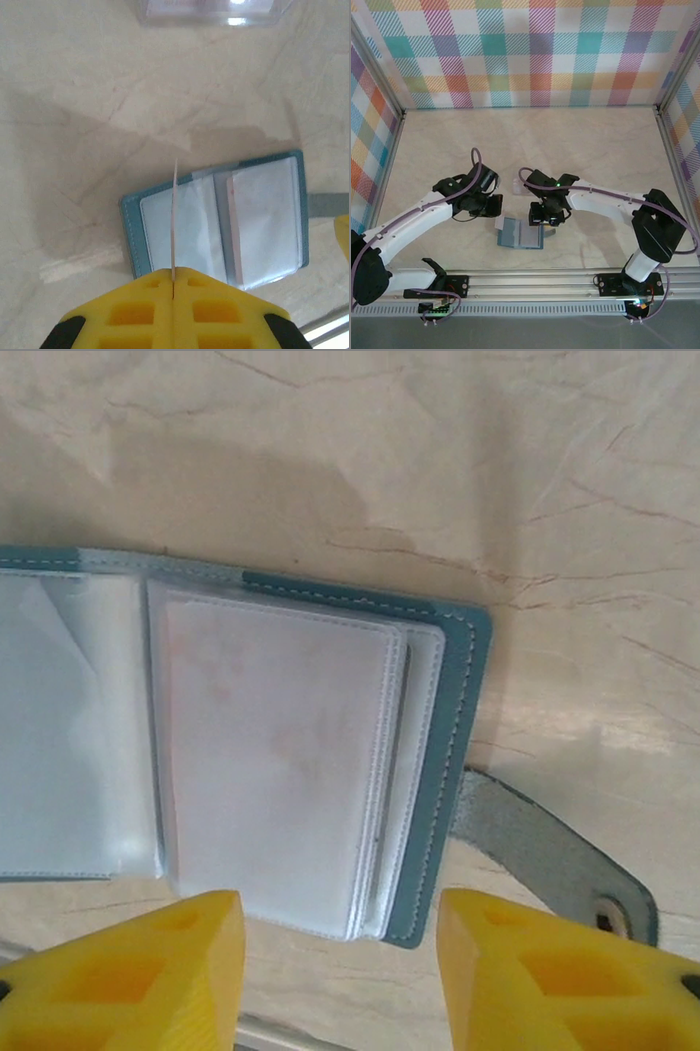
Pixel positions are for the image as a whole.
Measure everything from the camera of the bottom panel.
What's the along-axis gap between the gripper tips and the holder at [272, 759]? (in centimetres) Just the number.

5

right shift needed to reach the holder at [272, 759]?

No

